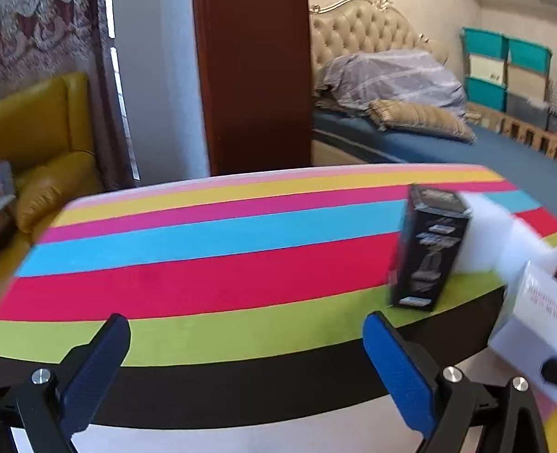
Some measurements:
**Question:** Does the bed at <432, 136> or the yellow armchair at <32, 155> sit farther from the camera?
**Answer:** Farther: the bed

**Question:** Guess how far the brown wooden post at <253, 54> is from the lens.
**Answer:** Around 55.2 cm.

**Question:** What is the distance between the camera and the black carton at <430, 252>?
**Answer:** The black carton at <430, 252> sits about 16.4 cm away.

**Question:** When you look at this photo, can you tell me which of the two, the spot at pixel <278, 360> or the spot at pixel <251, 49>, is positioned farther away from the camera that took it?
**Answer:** Farther: the spot at pixel <251, 49>

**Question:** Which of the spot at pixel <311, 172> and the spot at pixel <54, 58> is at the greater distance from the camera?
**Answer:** I think the spot at pixel <54, 58>.

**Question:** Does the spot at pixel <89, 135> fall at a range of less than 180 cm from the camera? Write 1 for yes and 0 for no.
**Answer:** 1

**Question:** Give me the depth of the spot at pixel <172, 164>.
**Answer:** Somewhere near 136.4 cm.

